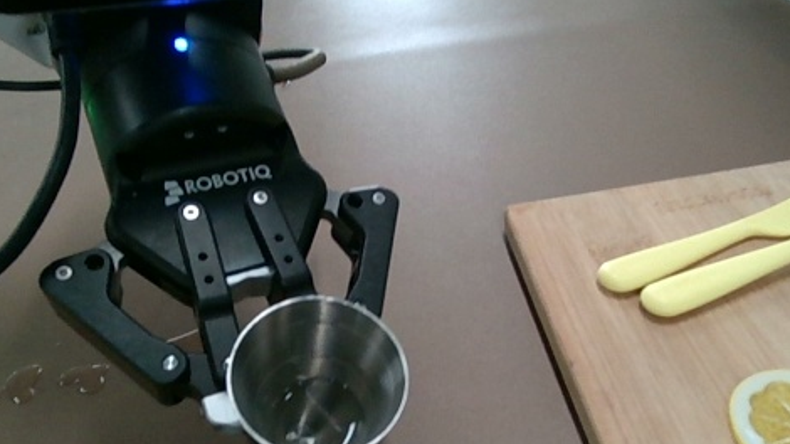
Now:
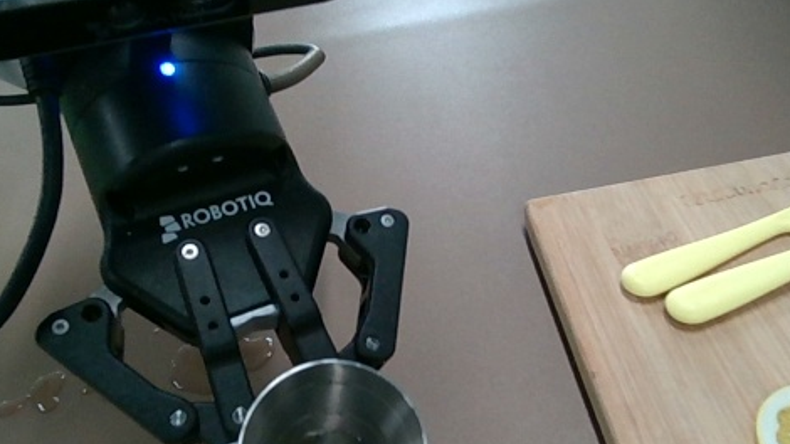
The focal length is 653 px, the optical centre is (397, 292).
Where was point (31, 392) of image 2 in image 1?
[6, 385]
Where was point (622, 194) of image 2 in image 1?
[598, 201]
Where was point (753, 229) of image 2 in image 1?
[723, 232]
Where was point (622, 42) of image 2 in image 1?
[598, 71]
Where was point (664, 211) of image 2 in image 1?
[639, 216]
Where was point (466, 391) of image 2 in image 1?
[446, 383]
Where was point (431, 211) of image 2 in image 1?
[414, 218]
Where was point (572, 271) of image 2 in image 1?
[550, 270]
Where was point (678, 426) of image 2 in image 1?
[654, 410]
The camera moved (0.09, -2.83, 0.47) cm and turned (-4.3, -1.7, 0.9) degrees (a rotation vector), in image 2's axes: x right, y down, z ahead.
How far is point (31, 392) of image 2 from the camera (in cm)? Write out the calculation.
Match in image 1: (6, 385)
Lens distortion: small
With the camera's turn undone = (6, 385) rotated by (4.3, 1.7, -0.9) degrees = (36, 340)
Disparity in y = 340 - 392 = -52 px
Pixels from centre = 340 - 292 = 48 px
Depth = (focal length × move down - pixels from centre × move ahead) / disparity = (653 × (-2.83) - 48 × 0.47) / (-52) = (-1847.99 - 22.56) / (-52) = -1870.55 / (-52) = 36.0 cm
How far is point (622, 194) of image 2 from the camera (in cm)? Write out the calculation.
Match in image 1: (598, 201)
Lens distortion: small
With the camera's turn undone = (598, 201) rotated by (4.3, 1.7, -0.9) degrees = (620, 146)
Disparity in y = 146 - 194 = -48 px
Pixels from centre = 146 - 292 = -146 px
Depth = (focal length × move down - pixels from centre × move ahead) / disparity = (653 × (-2.83) - (-146) × 0.47) / (-48) = (-1847.99 - (-68.62)) / (-48) = -1779.37 / (-48) = 37.1 cm
